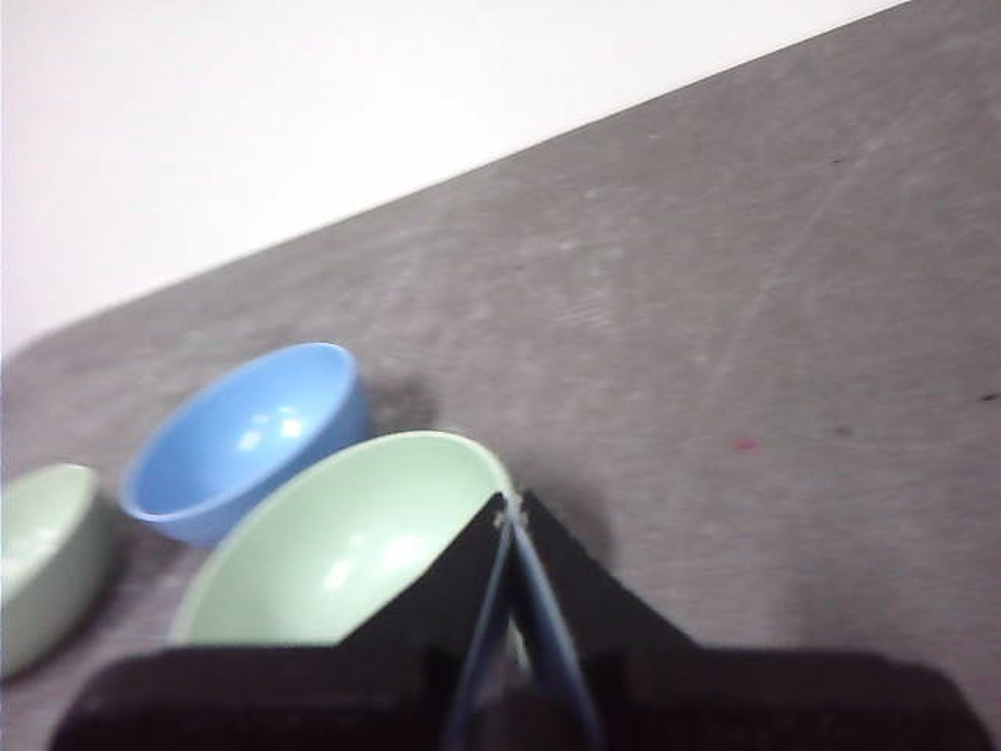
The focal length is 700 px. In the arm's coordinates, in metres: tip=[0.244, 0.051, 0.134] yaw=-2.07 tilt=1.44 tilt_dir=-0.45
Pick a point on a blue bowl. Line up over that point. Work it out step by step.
Blue bowl: pixel (246, 434)
Spot straight below the gripper: below the image
Offset right in the image ≈ -0.214 m
Offset up in the image ≈ 0.264 m
Image right, in the arm's axes = (cos(yaw), sin(yaw)) = (cos(-2.07), sin(-2.07)) = (-0.479, -0.878)
Image up, in the arm's axes = (-sin(yaw), cos(yaw)) = (0.878, -0.479)
Move = offset right · image right + offset up · image up = -0.214 · (-0.479, -0.878) + 0.264 · (0.878, -0.479) = (0.334, 0.061) m
Target = tip + move = (0.244, 0.051) + (0.334, 0.061) = (0.578, 0.112) m
Length of the move = √(0.334² + 0.061²) = 0.340 m
Already lined up (within 0.02 m)? 0.340 ≥ 0.02, so no
